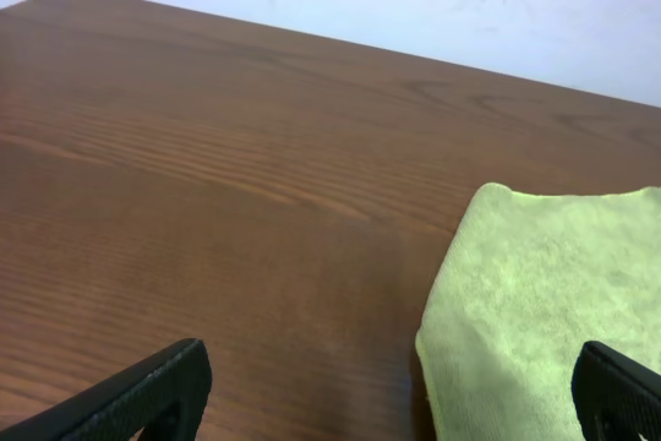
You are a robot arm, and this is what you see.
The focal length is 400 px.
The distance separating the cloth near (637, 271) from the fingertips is 12.1 inches.
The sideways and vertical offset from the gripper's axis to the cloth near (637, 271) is 8.1 inches right and 4.2 inches down.
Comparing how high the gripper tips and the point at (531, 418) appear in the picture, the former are higher.
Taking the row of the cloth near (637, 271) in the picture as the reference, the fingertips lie below it.
